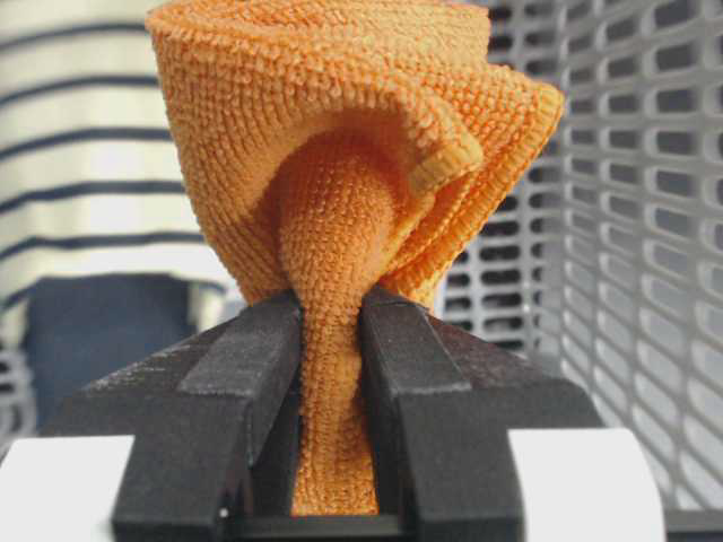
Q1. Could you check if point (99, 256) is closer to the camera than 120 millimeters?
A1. no

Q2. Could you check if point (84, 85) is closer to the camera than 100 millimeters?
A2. no

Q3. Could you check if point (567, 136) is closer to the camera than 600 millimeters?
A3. yes

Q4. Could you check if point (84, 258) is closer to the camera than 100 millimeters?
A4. no

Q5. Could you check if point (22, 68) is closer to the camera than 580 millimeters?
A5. yes

